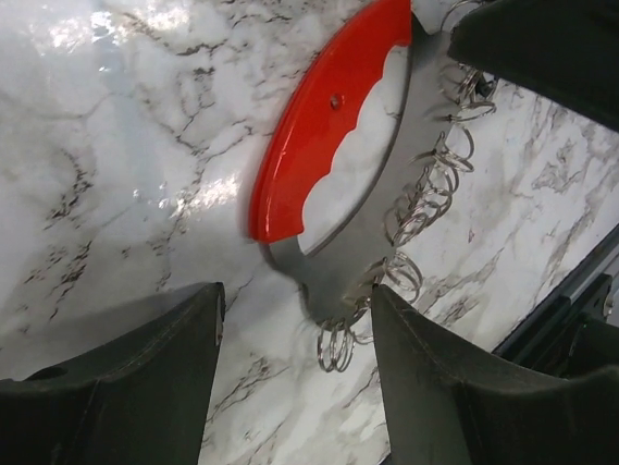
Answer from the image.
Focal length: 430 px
### How much distance separates the camera from the point at (475, 53)? A rough figure will do.
about 13cm

### Which is closer: the point at (126, 305), the point at (354, 174)?
the point at (126, 305)

### Tell me how far into the scene the point at (109, 301) sits, measured from the camera. A rough figure will do.
about 13cm

### Tell me the distance between the camera and the point at (291, 338). A rough figure will do.
about 18cm

### What distance is the point at (306, 163) from the camera at? A rough figure will do.
about 16cm

